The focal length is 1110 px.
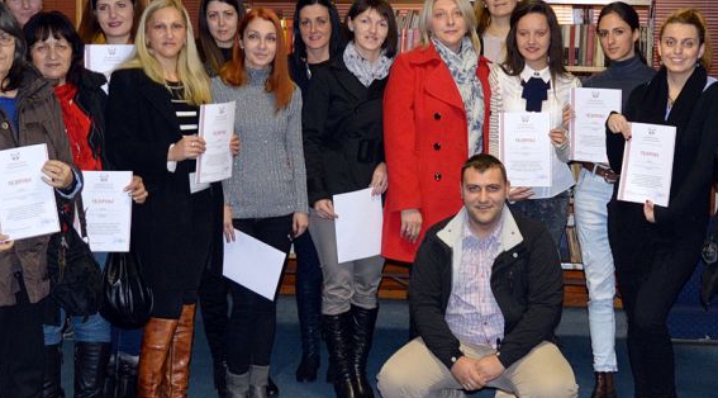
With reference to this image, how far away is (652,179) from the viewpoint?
456 centimetres

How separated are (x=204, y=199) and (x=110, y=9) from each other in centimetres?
105

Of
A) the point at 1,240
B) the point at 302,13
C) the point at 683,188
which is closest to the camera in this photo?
the point at 1,240

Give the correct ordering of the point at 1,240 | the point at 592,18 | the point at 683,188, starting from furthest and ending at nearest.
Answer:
the point at 592,18 → the point at 683,188 → the point at 1,240

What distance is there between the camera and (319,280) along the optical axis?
5.76 meters

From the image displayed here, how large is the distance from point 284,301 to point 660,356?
3.45 m

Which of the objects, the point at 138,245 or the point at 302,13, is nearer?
the point at 138,245

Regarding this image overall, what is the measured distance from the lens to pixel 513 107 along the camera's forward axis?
5100mm

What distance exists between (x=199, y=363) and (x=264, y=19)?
6.93 feet

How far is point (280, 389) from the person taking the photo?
5.54m

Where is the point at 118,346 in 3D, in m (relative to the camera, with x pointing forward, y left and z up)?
(5.05, 1.09, -0.67)

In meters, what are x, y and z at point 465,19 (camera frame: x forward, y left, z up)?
(5.06, -0.49, 0.82)

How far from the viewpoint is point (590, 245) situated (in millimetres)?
5127

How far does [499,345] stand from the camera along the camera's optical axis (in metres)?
4.67

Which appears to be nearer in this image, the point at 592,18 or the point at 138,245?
the point at 138,245

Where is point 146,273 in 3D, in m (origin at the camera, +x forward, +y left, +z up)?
(4.54, 0.86, -0.30)

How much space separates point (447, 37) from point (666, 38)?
992 millimetres

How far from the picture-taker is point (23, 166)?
12.4 feet

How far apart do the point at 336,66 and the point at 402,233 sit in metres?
0.83

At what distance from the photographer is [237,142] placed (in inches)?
188

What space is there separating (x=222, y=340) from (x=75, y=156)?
4.47 feet

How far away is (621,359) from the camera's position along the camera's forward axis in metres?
6.17
